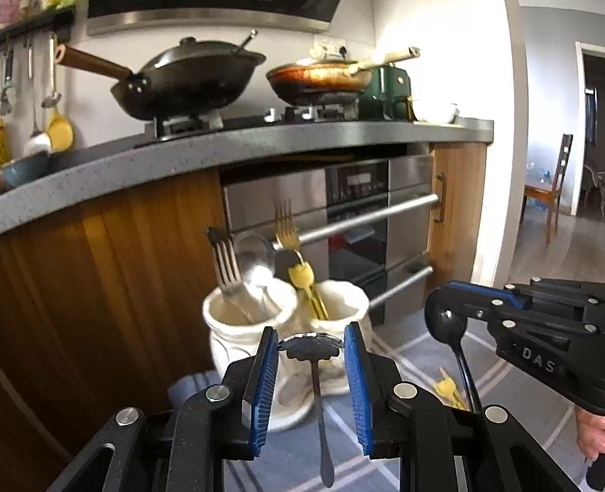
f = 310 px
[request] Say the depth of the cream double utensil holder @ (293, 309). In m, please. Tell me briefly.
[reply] The camera is separated from the cream double utensil holder @ (293, 309) by 0.256 metres.
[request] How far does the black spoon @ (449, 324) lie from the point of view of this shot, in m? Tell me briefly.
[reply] From the lens, the black spoon @ (449, 324) is about 0.186 metres away.
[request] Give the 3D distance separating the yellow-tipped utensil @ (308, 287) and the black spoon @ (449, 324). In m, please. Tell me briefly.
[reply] The real-world distance between the yellow-tipped utensil @ (308, 287) and the black spoon @ (449, 324) is approximately 0.178 metres.
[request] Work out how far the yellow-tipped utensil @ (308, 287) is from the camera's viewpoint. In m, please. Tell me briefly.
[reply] The yellow-tipped utensil @ (308, 287) sits 0.337 metres from the camera.
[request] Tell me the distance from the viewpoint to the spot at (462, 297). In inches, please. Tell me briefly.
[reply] The estimated depth of the spot at (462, 297) from the camera is 7.1 inches.
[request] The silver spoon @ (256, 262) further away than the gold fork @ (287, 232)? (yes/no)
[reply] No
